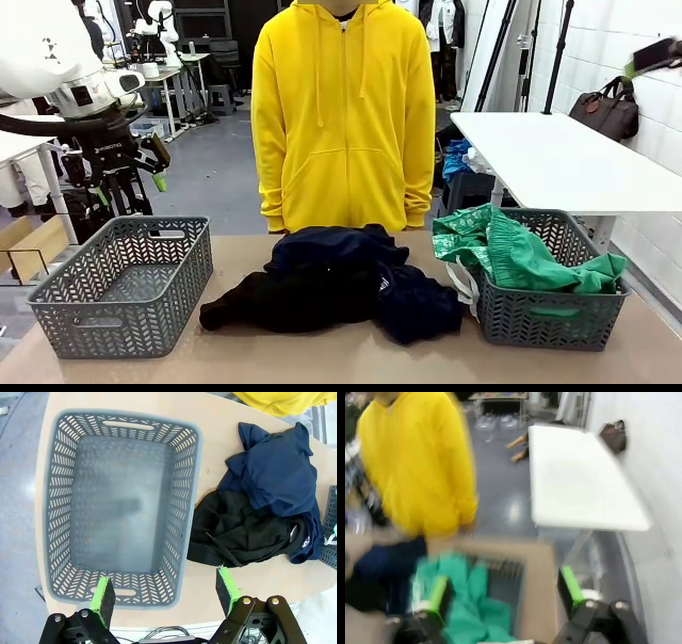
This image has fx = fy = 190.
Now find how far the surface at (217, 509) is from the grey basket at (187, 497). 12.9 centimeters
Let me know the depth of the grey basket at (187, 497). 29.3 centimeters
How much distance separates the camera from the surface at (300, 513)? 40.0 centimeters
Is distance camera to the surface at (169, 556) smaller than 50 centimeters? Yes
